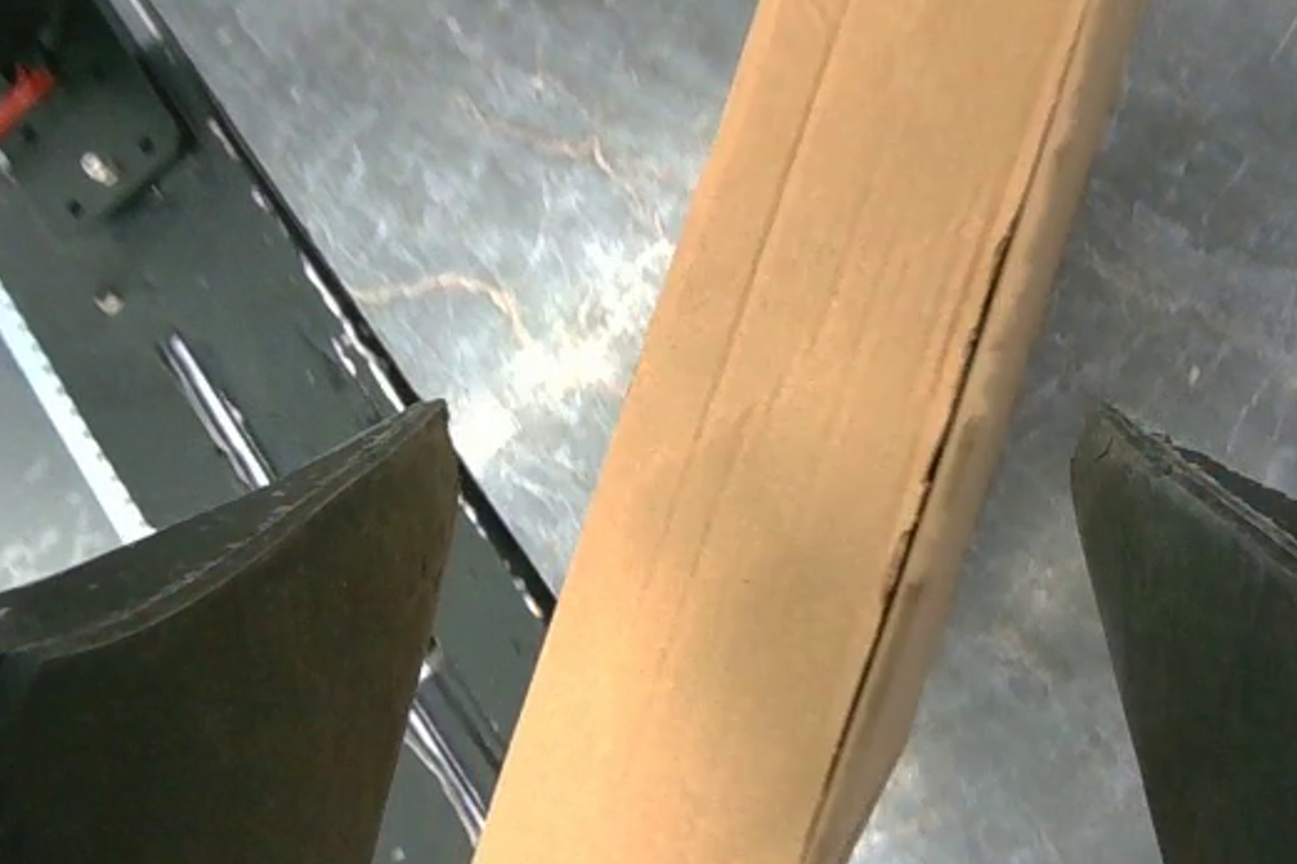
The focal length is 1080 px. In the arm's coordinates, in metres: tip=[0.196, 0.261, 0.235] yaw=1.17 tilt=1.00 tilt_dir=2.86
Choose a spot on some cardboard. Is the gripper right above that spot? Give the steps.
Cardboard: pixel (855, 292)
Going straight down, the gripper lands at: (807, 420)
Offset right in the image ~ 0.009 m
Offset up in the image ~ 0.023 m
Image right, in the arm's axes = (cos(yaw), sin(yaw)) = (cos(1.17), sin(1.17)) = (0.390, 0.921)
Image up, in the arm's axes = (-sin(yaw), cos(yaw)) = (-0.921, 0.390)
Move = offset right * image right + offset up * image up = 0.009 * (0.390, 0.921) + 0.023 * (-0.921, 0.390) = (-0.018, 0.017) m
New position = tip + move = (0.196, 0.261) + (-0.018, 0.017) = (0.178, 0.278) m
Length of the move = sqrt((-0.018)**2 + 0.017**2) = 0.025 m
Lined up (within 0.02 m)? 0.025 >= 0.02, so no
